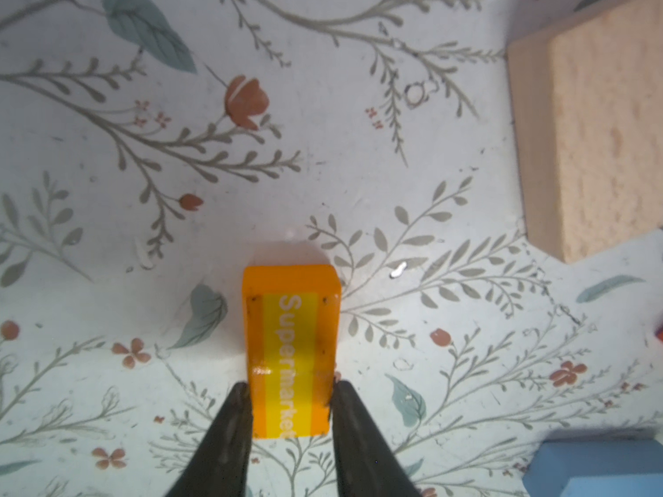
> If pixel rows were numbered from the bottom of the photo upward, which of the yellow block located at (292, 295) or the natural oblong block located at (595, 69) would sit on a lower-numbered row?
The yellow block.
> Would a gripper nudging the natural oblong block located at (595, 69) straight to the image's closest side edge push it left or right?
Right.
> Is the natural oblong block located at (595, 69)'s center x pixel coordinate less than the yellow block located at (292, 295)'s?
No.
